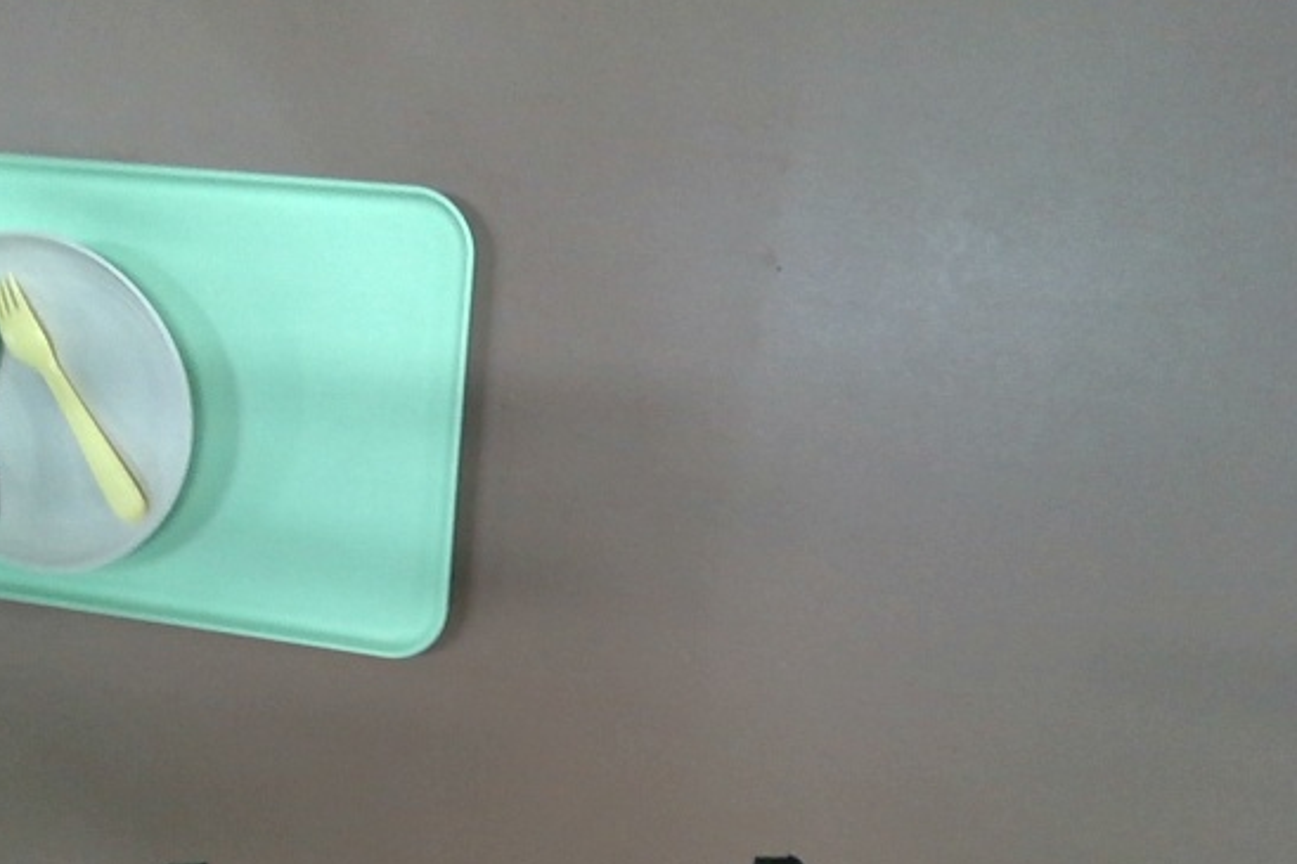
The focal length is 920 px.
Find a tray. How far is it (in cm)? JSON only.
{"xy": [311, 299], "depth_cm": 51.7}
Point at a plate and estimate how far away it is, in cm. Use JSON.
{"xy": [57, 526], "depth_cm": 57.2}
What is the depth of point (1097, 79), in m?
0.431
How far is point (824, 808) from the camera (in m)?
0.532
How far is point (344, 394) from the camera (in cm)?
52.6
